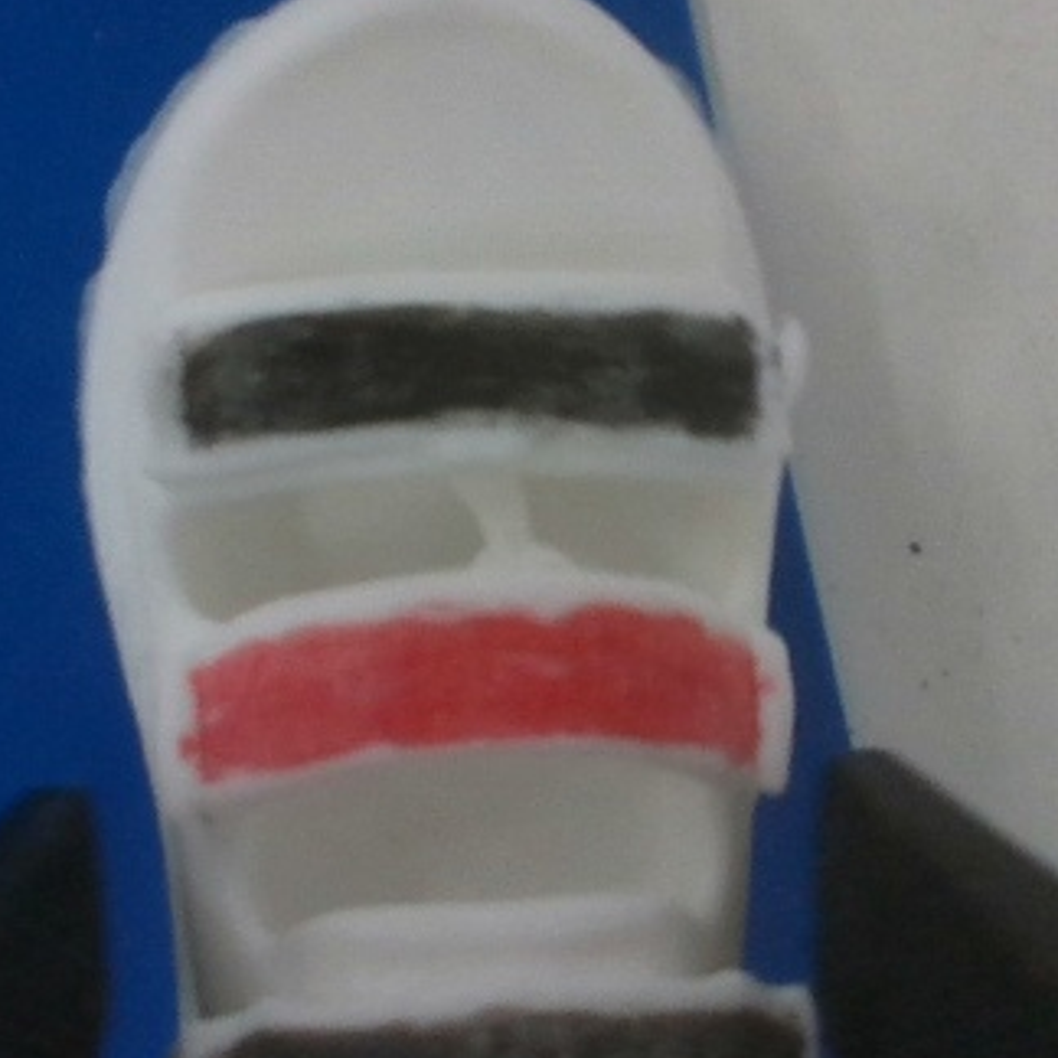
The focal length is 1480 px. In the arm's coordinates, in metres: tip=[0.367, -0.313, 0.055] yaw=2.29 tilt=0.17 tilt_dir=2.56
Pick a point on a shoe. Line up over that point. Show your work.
Shoe: pixel (448, 573)
Spot straight below the gripper: (479, 892)
Gap right in the picture ~ -0.002 m
Gap up in the picture ~ 0.028 m
Picture right, in the arm's axes = (cos(yaw), sin(yaw)) = (cos(2.29), sin(2.29)) = (-0.659, 0.752)
Picture up, in the arm's axes = (-sin(yaw), cos(yaw)) = (-0.752, -0.659)
Move = gap right * picture right + gap up * picture up = -0.002 * (-0.659, 0.752) + 0.028 * (-0.752, -0.659) = (-0.020, -0.020) m
Target = tip + move = (0.367, -0.313) + (-0.020, -0.020) = (0.347, -0.333) m
Distance to move = sqrt((-0.020)**2 + (-0.020)**2) = 0.028 m
Lined up to begin with (within 0.02 m)? 0.028 >= 0.02, so no
